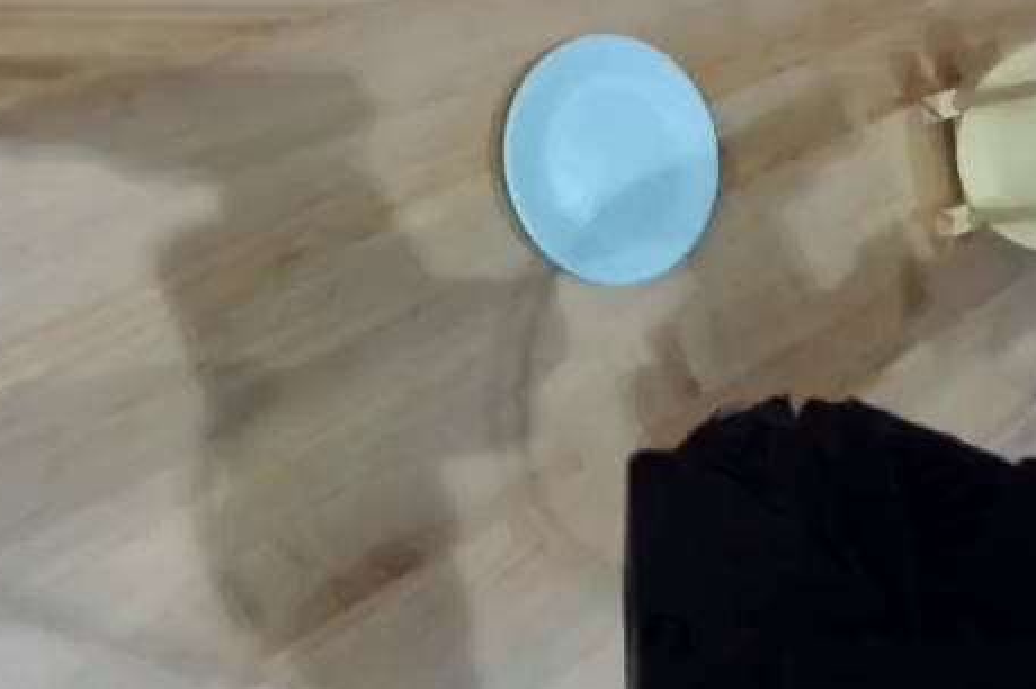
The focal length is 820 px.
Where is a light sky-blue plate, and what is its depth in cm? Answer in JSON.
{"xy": [611, 147], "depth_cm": 39.1}
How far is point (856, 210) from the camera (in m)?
0.47
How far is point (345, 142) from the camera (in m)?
0.34
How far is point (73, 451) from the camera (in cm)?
30.6
